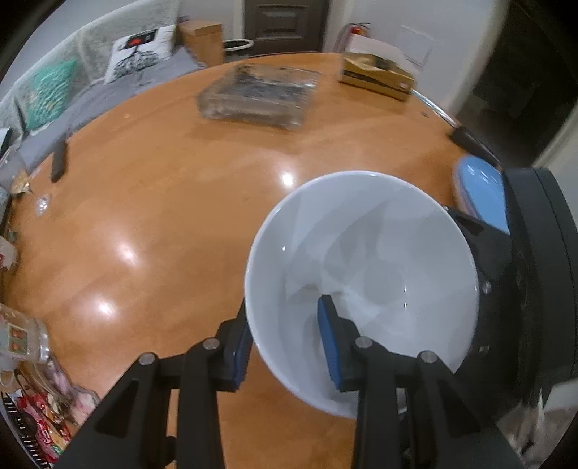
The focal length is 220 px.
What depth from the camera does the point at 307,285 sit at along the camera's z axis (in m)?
0.134

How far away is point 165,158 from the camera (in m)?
0.234

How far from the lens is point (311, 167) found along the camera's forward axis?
0.239m

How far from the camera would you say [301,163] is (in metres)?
0.240

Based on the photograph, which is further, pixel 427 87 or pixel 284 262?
pixel 427 87

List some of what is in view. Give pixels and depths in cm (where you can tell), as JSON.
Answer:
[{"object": "white bowl", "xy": [365, 267], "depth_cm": 13.8}, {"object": "brown tissue box", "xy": [376, 76], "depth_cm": 31.8}, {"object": "heavy glass dish", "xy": [257, 97]}, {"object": "round wooden table", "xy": [163, 224], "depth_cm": 19.5}, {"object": "blue plate", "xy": [477, 191]}]

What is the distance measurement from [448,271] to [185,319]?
0.631 ft

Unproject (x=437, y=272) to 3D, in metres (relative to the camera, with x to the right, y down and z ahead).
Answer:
(0.091, 0.017, 0.112)

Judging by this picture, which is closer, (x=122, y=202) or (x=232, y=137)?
(x=122, y=202)

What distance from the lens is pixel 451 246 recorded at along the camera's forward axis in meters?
0.100

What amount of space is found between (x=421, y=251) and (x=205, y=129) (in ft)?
0.953

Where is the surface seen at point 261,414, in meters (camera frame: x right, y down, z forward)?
(-0.021, 0.132, 0.133)

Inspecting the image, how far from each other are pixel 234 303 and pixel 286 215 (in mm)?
98

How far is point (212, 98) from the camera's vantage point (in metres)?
0.230

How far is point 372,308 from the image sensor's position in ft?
0.441

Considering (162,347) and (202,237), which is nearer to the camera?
(162,347)

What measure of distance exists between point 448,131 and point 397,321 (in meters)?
0.451

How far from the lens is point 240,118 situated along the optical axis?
256mm
